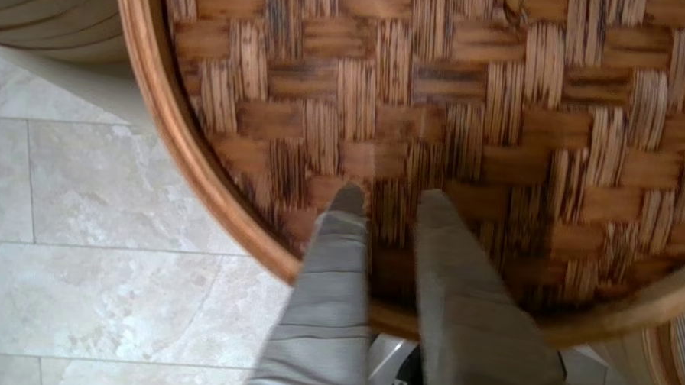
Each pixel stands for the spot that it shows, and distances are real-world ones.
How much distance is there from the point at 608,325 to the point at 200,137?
16.7 cm

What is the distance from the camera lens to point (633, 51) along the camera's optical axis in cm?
17.0

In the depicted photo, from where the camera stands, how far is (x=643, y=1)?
167mm

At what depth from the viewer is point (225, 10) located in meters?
0.177

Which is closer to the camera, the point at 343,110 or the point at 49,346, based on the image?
the point at 343,110

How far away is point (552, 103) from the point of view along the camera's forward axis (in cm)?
17.3

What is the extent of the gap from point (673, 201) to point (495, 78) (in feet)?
0.266

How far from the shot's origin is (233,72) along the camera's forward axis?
18.1 cm

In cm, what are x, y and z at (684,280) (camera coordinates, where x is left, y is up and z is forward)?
(-12.7, -3.3, 18.0)

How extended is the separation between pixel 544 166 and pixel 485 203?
0.96 inches

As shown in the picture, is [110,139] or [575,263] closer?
[575,263]

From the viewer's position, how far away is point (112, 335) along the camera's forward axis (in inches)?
60.39

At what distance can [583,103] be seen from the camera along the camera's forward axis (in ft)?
0.568

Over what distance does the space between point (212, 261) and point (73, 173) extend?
1.561ft

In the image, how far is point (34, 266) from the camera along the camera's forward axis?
4.980ft

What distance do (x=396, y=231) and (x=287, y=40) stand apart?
78mm

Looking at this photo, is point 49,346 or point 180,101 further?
point 49,346

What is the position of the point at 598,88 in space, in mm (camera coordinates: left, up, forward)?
(-88, 36, 172)

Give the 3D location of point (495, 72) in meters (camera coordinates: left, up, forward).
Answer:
(-0.052, 0.041, 0.172)

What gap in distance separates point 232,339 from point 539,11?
148.6cm

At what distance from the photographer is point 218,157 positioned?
0.186 m
